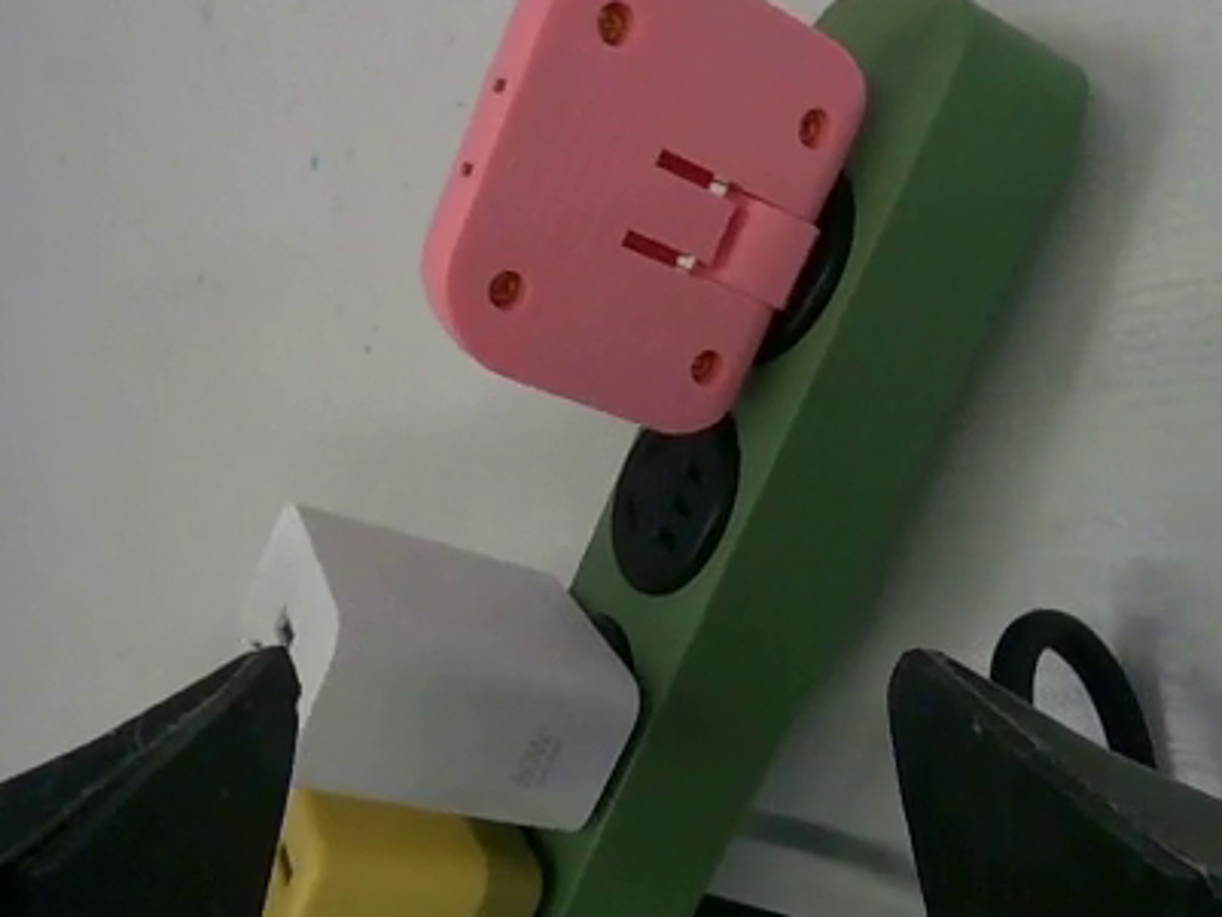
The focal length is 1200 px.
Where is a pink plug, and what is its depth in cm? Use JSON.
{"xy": [662, 123], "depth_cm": 17.2}
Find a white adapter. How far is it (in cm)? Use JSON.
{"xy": [467, 690], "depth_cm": 18.9}
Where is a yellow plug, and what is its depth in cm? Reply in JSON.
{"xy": [400, 909], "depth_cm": 20.0}
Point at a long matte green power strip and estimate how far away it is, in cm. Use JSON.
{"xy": [967, 141], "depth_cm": 18.5}
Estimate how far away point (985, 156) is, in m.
0.186
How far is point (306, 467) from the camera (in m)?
0.382
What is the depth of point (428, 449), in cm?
33.9
